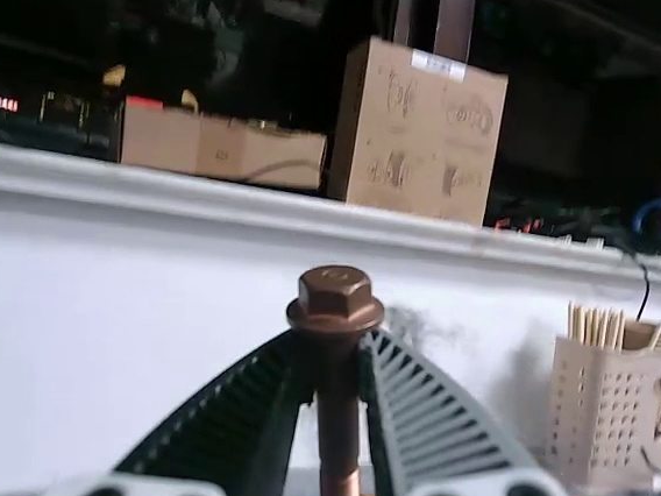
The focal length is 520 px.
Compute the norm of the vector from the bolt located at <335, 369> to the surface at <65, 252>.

about 367mm

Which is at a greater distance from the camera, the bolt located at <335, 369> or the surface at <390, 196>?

the surface at <390, 196>

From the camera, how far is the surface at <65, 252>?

about 419mm

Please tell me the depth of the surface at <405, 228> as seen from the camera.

about 557mm

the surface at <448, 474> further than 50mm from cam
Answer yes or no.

yes

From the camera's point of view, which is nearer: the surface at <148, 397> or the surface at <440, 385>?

the surface at <440, 385>

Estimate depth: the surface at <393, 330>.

about 560mm

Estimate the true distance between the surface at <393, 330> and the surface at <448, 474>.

about 490mm

